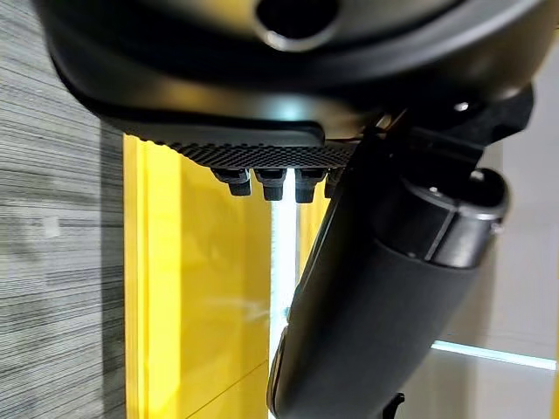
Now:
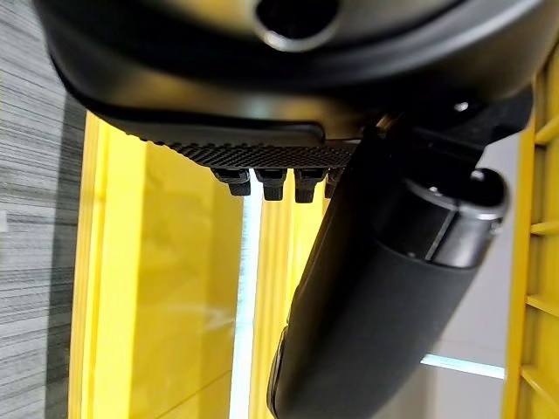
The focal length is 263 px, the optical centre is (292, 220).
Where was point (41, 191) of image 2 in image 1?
[87, 196]
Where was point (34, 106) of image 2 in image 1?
[73, 115]
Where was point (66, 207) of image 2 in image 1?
[110, 210]
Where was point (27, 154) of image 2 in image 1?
[71, 161]
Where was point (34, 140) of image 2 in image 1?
[76, 147]
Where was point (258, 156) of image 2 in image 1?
on the gripper
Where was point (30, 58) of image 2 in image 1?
hidden
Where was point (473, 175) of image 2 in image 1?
on the gripper
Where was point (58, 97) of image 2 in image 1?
hidden
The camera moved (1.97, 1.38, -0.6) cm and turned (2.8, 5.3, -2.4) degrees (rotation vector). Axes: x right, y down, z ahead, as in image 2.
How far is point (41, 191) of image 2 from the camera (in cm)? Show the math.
Same point in image 1: (87, 196)
Lens distortion: small
With the camera's turn undone = (87, 196) rotated by (-2.8, -5.3, 2.4) degrees = (47, 198)
Shift in y = 198 − 191 = 7 px, too small to triangulate
Estimated depth ≈ 50.9 cm
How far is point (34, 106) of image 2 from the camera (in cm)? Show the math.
Same point in image 1: (73, 115)
Lens distortion: small
With the camera's turn undone = (73, 115) rotated by (-2.8, -5.3, 2.4) degrees = (38, 111)
Shift in y = 111 − 106 = 5 px, too small to triangulate
Estimated depth ≈ 48.9 cm
